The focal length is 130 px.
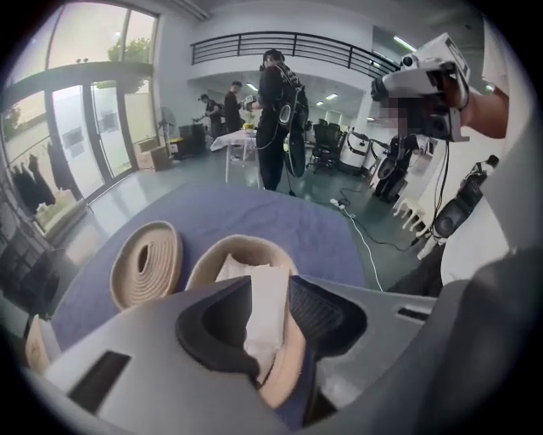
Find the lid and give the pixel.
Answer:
[147,264]

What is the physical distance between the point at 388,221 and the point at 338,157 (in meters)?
2.03

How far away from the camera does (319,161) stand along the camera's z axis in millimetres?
2991

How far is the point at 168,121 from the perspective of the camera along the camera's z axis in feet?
7.87

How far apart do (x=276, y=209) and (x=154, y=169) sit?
349.7 centimetres

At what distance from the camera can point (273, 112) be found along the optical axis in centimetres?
99.8

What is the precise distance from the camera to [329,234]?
0.33 metres

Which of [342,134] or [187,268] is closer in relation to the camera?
[187,268]

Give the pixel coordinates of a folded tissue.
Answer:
(266, 310)

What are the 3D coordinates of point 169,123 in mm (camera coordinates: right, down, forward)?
(-2716, -2458, 2459)

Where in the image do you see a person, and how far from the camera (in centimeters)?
(276, 120), 104.7 centimeters

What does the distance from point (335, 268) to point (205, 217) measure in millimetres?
351

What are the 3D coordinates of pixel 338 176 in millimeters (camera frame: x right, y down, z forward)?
(1635, -921, 2767)

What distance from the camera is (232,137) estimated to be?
1354 mm

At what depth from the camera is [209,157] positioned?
3159 mm

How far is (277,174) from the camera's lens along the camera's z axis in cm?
141.9

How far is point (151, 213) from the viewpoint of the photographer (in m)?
0.31

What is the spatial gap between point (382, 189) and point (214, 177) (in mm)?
3375

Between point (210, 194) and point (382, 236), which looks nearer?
point (210, 194)

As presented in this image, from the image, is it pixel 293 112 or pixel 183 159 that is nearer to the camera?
pixel 293 112
